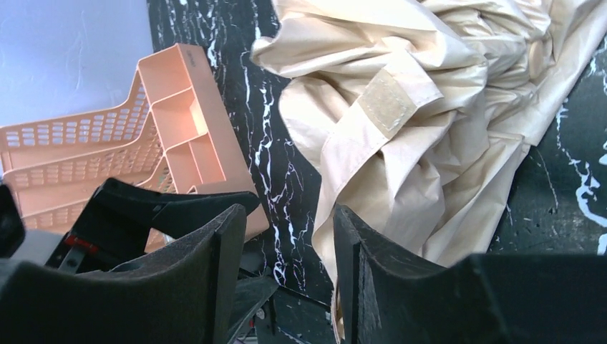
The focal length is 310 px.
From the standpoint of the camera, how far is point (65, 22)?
606 mm

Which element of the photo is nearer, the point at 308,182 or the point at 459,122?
the point at 459,122

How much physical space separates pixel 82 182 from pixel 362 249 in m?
0.693

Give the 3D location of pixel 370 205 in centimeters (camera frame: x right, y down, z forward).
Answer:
(3.5, 1.6, 16.4)

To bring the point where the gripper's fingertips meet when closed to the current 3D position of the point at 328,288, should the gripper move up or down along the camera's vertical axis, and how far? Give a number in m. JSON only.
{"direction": "down", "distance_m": 0.120}

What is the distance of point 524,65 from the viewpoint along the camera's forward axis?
17.0 centimetres

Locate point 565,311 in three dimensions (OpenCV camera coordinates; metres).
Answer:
(0.026, 0.013, 0.030)

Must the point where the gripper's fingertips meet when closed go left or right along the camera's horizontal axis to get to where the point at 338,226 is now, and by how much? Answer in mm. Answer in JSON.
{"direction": "right", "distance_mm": 21}

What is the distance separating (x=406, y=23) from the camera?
13.9 cm

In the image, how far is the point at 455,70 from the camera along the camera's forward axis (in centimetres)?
13.9

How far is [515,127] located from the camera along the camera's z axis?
0.198 meters

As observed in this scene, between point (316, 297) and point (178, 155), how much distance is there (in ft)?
0.932

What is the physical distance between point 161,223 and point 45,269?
9.07 inches

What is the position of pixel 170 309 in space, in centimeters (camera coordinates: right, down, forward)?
(-2.7, 2.7, 6.2)

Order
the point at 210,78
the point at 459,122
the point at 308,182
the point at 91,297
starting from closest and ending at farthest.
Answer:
1. the point at 91,297
2. the point at 459,122
3. the point at 308,182
4. the point at 210,78

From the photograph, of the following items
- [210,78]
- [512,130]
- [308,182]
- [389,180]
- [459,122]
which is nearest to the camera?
[389,180]

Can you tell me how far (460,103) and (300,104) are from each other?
88 millimetres

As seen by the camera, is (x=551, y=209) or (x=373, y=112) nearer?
(x=373, y=112)

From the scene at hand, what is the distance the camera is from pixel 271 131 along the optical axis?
41.4cm

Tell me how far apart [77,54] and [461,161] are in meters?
0.744

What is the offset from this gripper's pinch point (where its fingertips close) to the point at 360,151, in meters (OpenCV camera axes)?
(0.036, -0.030, 0.008)

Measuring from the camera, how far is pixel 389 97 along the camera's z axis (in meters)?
0.143

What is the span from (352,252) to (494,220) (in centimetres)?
17.4

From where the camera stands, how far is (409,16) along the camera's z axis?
13.8 centimetres

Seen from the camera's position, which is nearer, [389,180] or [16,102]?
[389,180]

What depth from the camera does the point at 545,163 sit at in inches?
8.05

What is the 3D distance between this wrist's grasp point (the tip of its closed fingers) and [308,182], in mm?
226
